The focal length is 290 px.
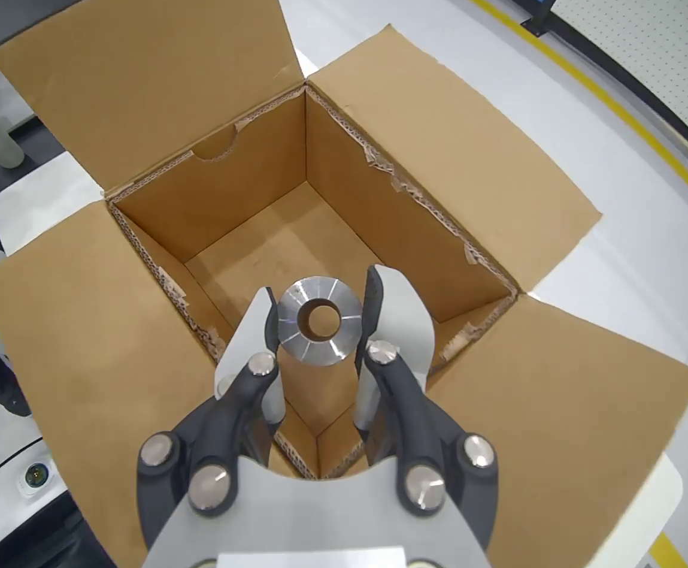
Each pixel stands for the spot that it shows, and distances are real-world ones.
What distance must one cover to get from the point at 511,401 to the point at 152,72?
36.9 cm

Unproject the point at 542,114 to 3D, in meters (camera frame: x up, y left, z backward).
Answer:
(0.872, -1.031, -1.449)

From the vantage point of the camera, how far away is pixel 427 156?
0.892 ft

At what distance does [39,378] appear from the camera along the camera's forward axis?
0.612 ft

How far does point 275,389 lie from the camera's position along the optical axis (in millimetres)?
86

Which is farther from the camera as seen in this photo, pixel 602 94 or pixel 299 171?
pixel 602 94

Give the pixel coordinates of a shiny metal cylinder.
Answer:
(315, 322)

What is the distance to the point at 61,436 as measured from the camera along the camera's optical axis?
0.18 m

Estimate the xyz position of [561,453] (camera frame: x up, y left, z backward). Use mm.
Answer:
(-99, -126, -167)

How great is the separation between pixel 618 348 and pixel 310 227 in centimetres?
34.0

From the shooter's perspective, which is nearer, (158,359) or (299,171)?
(158,359)

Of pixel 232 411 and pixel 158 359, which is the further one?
pixel 158 359

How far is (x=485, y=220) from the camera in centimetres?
25.9

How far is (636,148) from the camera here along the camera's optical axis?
145.8 centimetres

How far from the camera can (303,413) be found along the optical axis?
0.34 meters

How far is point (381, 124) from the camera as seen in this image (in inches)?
10.98

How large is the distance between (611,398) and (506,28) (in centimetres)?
231.4

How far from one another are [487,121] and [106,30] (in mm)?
336
